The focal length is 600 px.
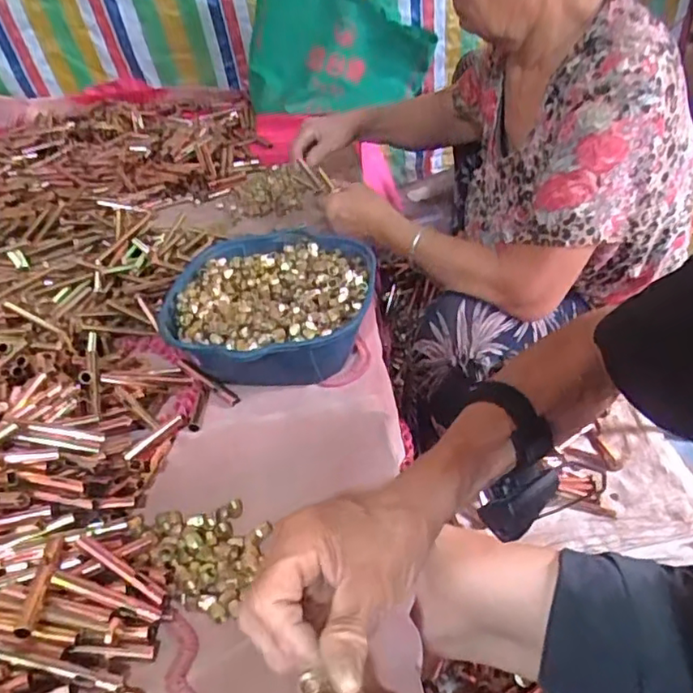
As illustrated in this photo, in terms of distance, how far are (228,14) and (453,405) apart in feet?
3.309

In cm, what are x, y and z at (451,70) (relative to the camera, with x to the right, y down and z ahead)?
(24.2, -63.3, 139.9)

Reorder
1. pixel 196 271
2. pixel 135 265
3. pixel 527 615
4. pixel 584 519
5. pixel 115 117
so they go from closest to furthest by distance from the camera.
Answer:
pixel 527 615 → pixel 196 271 → pixel 135 265 → pixel 584 519 → pixel 115 117

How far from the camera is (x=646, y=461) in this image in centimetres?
105.0

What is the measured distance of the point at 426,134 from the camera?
1054 millimetres

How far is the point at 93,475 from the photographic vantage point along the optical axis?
521 mm

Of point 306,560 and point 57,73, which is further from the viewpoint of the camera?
point 57,73

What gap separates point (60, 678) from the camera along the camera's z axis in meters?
0.401

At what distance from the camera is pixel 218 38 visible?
129.7 centimetres

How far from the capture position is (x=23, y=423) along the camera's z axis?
0.543 metres

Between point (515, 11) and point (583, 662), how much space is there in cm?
67.4

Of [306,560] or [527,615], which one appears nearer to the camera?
[306,560]

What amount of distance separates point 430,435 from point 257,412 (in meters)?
0.236

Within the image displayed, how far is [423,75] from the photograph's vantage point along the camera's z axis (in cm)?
136.4

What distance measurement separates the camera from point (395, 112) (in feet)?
3.347

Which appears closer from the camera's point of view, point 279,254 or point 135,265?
point 279,254

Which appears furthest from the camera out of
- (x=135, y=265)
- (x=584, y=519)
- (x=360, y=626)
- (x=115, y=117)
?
(x=115, y=117)

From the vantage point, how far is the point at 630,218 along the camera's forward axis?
690mm

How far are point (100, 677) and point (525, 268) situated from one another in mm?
556

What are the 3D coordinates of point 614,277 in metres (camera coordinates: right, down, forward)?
(0.370, -0.095, 0.817)

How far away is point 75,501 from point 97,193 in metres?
0.751

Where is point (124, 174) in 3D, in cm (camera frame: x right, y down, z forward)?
(-39.8, -30.8, 111.3)

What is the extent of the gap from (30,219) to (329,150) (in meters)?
0.486
